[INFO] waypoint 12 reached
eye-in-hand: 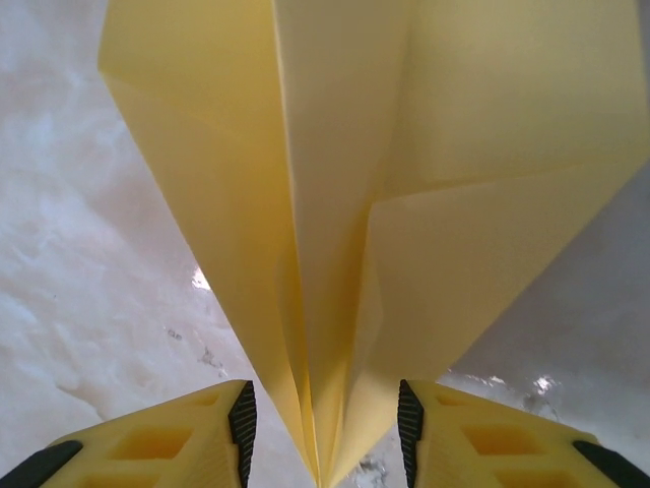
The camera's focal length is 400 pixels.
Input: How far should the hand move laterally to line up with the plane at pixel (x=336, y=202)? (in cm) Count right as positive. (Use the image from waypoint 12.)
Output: 0.3
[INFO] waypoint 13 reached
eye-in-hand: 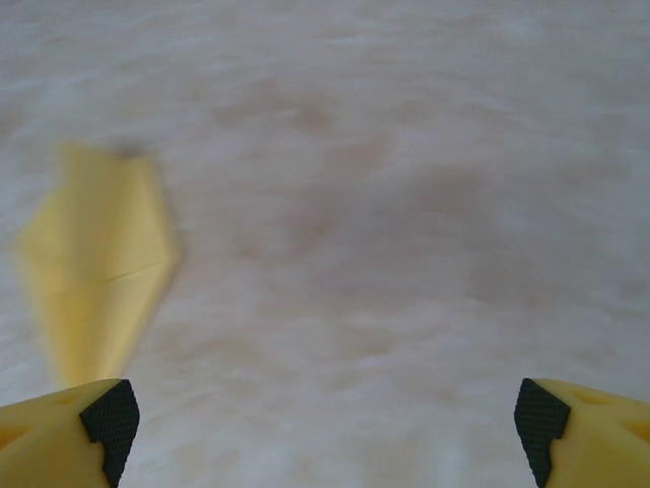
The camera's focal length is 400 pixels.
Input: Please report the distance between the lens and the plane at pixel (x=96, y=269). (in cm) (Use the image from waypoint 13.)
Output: 29.4
